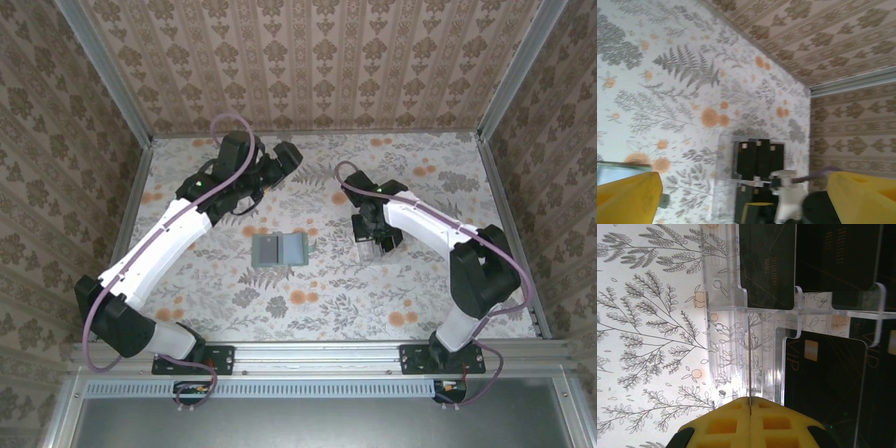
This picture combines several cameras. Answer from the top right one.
**So how far is the point at column 626, row 29 from the rack located at column 725, row 158?**
around 329mm

**Which one is deeper in the image, the rack located at column 725, row 158 or the point at column 626, row 29?**
the rack located at column 725, row 158

**Guess how far the point at column 694, row 35 is from the lens.**
around 423mm

**Depth estimate for the point at column 707, row 54, please.**
around 443mm

**I'm wondering how far the point at column 757, row 14 is from the point at column 839, row 193.**
around 522mm

**Can you measure the point at column 694, row 35 to the point at column 707, row 54?**
around 52mm

